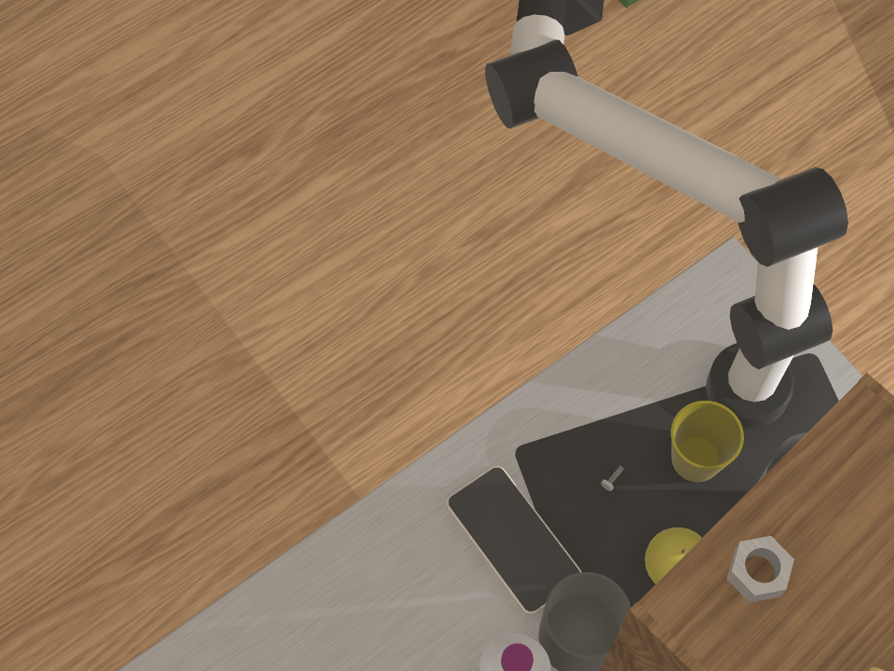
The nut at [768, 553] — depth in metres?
1.07 meters
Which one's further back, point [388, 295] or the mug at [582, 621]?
point [388, 295]
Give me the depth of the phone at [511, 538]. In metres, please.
1.65 meters
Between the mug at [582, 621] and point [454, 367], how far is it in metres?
0.82 meters
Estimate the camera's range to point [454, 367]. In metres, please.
2.39 meters
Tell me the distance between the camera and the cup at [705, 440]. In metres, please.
1.70 meters
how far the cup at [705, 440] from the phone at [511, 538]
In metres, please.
0.24 meters
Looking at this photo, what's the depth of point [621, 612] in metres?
1.57 meters
